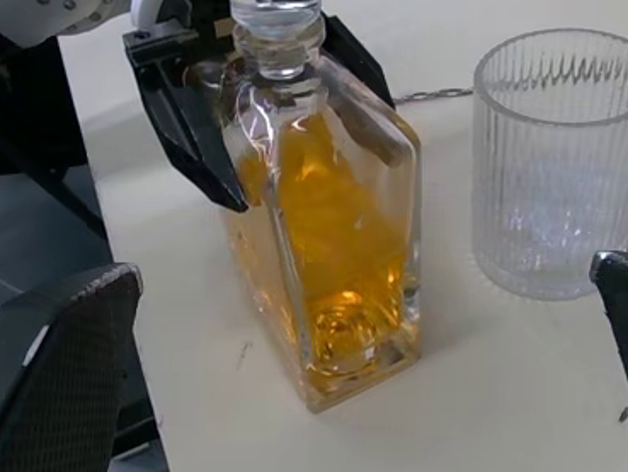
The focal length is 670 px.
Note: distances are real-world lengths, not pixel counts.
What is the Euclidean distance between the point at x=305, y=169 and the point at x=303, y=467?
4.6in.
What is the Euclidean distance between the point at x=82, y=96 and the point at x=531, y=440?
14.4in.
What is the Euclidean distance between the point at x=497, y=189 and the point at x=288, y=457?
5.2in.
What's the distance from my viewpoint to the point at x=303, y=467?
9.9in.
